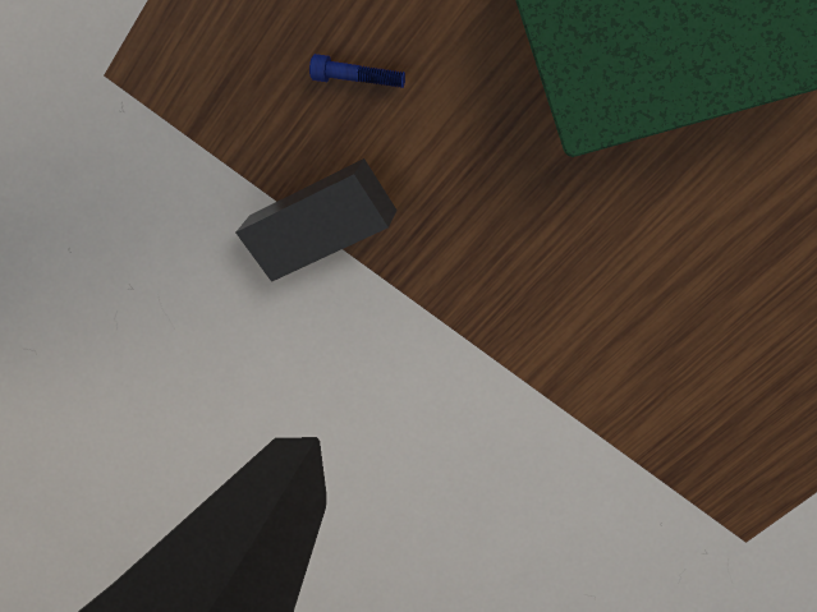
What do the fingertips have to move, sideways, up/down and forward/back, to reach the sponge @ column 684, row 59 (centimetres)? Return JSON. Positive means left and down and forward.

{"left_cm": -2.9, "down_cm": -2.5, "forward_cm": 19.0}

Are the gripper fingertips closer than 20 cm to the block @ column 317, row 221? Return JSON.

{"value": false}

Please give the three-axis offset from the jaws to the bolt. In centimetres, please. Return JSON. Use signs: + is left and down and forward.

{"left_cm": 8.3, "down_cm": -1.5, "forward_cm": 22.8}

Is point column 457, row 479 less than 50 cm from where the fingers end? Return JSON.

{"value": true}

Say whether point column 584, row 466 is less than 50 cm from the pincer tips. Return JSON.

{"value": true}

On which side, left or right, of the fingers is point column 494, row 378? Return JSON.

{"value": "left"}

How far must the jaws travel forward to reach the level of point column 494, row 378 (centimetres)? Return JSON.

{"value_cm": 25.0}

